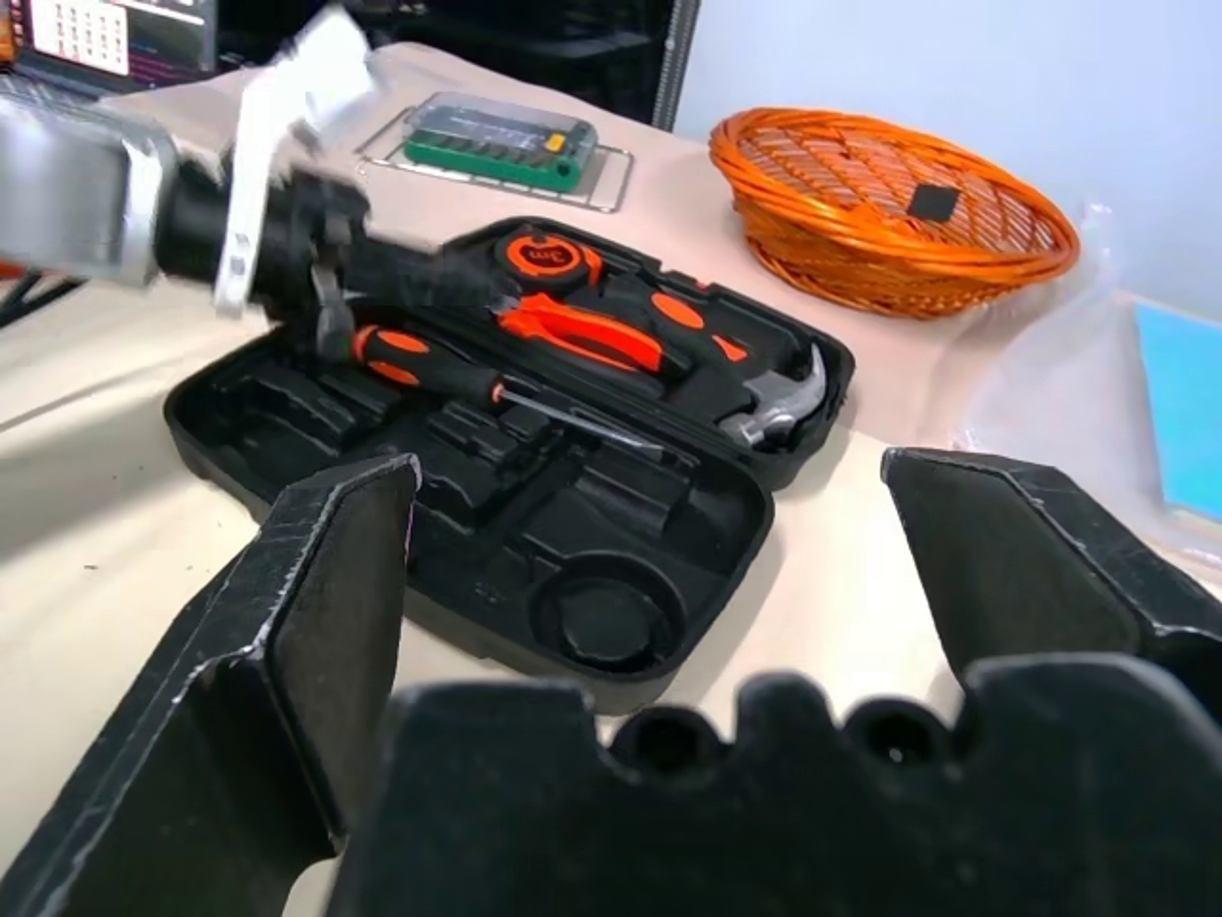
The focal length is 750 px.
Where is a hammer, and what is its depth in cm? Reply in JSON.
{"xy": [781, 405], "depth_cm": 38.4}
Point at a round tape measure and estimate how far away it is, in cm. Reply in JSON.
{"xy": [541, 251], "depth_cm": 45.7}
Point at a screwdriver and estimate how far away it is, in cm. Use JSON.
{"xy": [485, 390], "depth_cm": 35.1}
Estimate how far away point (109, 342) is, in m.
0.37
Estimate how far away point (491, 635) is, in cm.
26.0
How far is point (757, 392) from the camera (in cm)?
39.0
